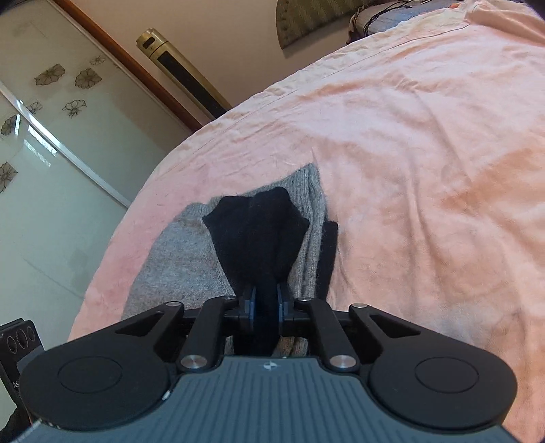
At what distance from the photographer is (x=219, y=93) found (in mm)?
1230

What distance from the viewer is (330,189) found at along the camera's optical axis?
0.20 metres

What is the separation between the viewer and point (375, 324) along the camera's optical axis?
0.240ft

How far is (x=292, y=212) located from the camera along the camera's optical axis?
0.15 m

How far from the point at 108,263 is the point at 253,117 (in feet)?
1.55

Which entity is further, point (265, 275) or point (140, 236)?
point (140, 236)

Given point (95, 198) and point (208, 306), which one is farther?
point (95, 198)

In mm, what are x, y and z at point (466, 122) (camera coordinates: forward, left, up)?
(140, -154, 82)

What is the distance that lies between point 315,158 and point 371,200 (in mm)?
97

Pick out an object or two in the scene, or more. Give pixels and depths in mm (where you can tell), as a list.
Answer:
- tall gold column (184, 72): 1004 mm
- grey garment (184, 259): 188 mm
- dark navy cloth (259, 232): 146 mm
- sliding glass wardrobe door (44, 164)

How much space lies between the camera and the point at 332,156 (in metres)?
0.23

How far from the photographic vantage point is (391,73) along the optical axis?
248 millimetres

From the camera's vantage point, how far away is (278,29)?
0.95 m

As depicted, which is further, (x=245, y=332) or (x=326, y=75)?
(x=326, y=75)

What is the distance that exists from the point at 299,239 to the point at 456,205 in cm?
9.8

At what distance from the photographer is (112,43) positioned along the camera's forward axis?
984 mm

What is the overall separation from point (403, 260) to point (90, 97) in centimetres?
142.8

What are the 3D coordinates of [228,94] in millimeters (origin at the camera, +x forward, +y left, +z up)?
(1264, 232, 746)
